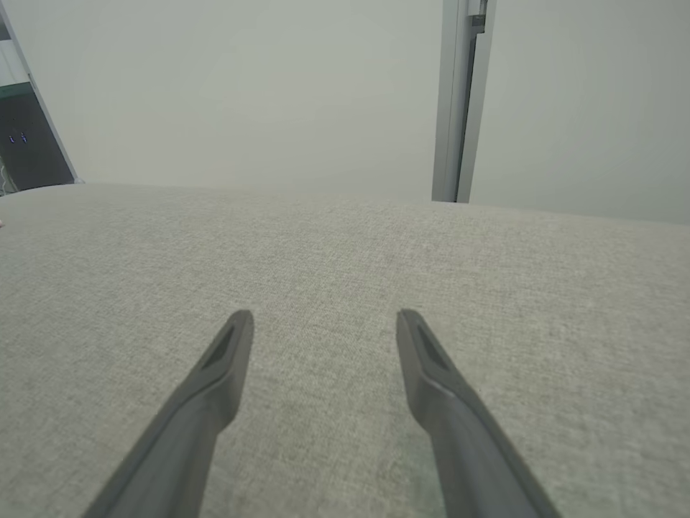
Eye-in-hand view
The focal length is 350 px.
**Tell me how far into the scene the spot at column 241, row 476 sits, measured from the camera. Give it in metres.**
0.090

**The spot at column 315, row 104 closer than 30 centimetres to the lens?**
nope

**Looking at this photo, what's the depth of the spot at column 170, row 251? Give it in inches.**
8.5

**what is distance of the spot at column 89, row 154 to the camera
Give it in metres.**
0.875

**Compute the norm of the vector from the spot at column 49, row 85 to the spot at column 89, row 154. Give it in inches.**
6.6

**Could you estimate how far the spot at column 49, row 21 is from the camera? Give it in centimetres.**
71.7

